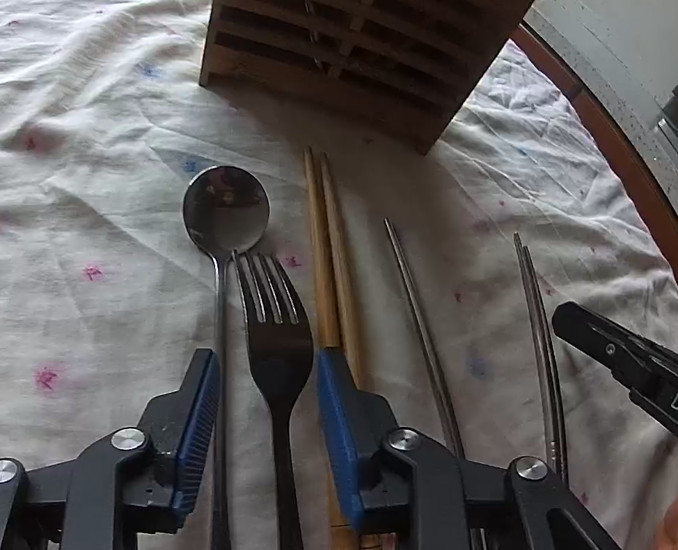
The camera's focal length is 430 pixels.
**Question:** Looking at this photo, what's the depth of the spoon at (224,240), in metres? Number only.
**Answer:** 0.159

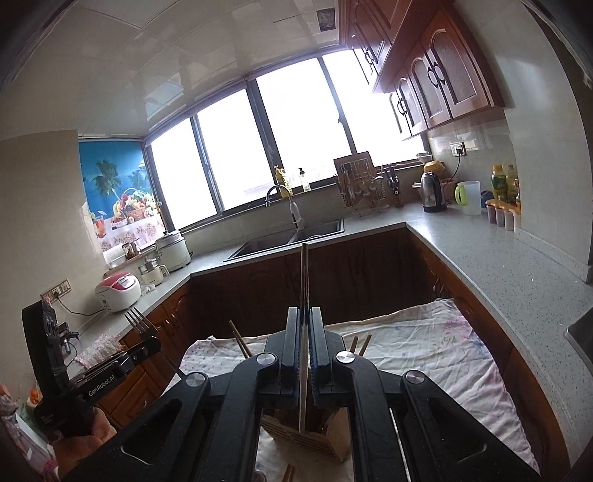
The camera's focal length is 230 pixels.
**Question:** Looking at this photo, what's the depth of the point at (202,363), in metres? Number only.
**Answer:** 0.577

